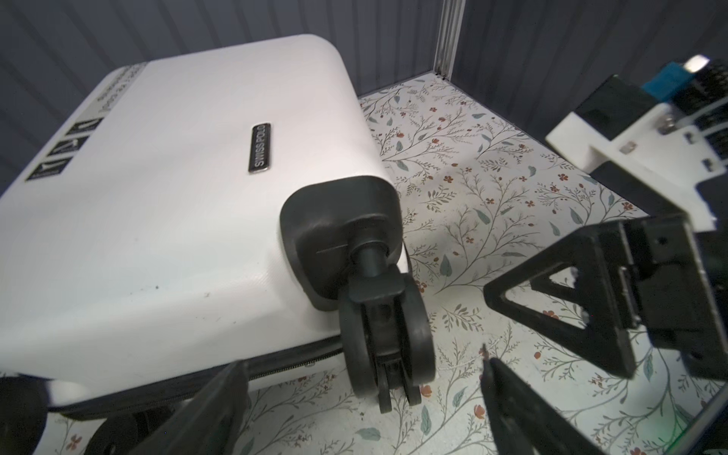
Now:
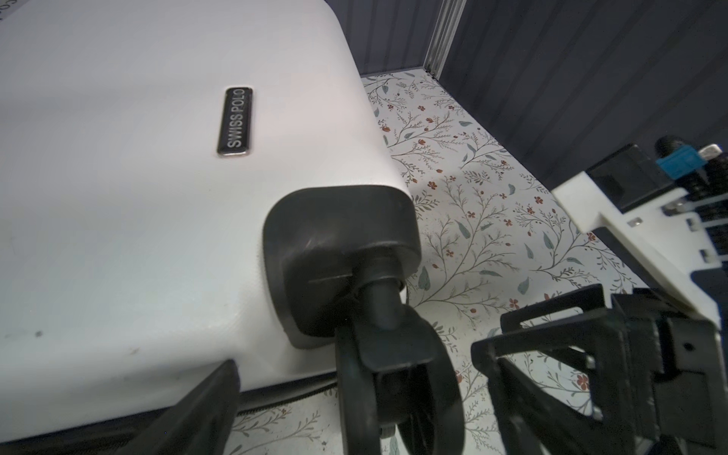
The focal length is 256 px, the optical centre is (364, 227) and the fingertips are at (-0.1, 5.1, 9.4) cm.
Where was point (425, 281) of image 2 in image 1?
[446, 268]
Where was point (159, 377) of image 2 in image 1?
[224, 319]
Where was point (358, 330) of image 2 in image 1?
[350, 281]
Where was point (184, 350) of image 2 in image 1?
[237, 298]
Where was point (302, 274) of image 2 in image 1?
[311, 248]
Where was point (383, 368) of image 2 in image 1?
[363, 300]
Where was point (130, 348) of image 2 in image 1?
[204, 293]
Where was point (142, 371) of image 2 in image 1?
[213, 312]
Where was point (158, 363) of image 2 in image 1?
[222, 307]
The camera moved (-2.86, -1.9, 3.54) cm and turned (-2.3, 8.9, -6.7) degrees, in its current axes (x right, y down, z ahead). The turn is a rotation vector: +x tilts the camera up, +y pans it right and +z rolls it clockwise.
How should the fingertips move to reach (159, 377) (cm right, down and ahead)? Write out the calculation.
In image 1: (224, 319)
Lens distortion: small
Corrected for the turn = (224, 319) rotated by (2.3, -8.9, 6.7) degrees = (159, 296)
Disparity in y = 296 - 377 = -81 px
Pixels from centre = 296 - 227 = 69 px
Depth = (focal length * move down - pixels from centre * move ahead) / disparity = (256 * (-1.9) - 69 * 3.54) / (-81) = (-486.4 - 244.26) / (-81) = -730.66 / (-81) = 9.0 cm
Right of the camera ≈ -7.3 cm
Down from the camera ≈ 4.9 cm
Offset = (right, down, depth) - fingertips = (-7.3, 4.9, 9.0) - (-0.1, 5.1, 9.4) = (-7.2, -0.2, -0.4) cm
Between the fingers? no
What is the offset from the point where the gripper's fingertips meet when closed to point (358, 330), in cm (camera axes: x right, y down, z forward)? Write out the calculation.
In image 1: (350, 281)
Lens distortion: small
Corrected for the turn = (350, 281) rotated by (2.3, -8.9, 6.7) degrees = (304, 267)
Disparity in y = 267 - 330 = -63 px
Pixels from centre = 267 - 227 = 40 px
Depth = (focal length * move down - pixels from centre * move ahead) / disparity = (256 * (-1.9) - 40 * 3.54) / (-63) = (-486.4 - 141.6) / (-63) = -628 / (-63) = 10.0 cm
Right of the camera ≈ -0.2 cm
Down from the camera ≈ 3.8 cm
Offset = (right, down, depth) - fingertips = (-0.2, 3.8, 10.0) - (-0.1, 5.1, 9.4) = (-0.1, -1.3, 0.6) cm
Between the fingers? maybe
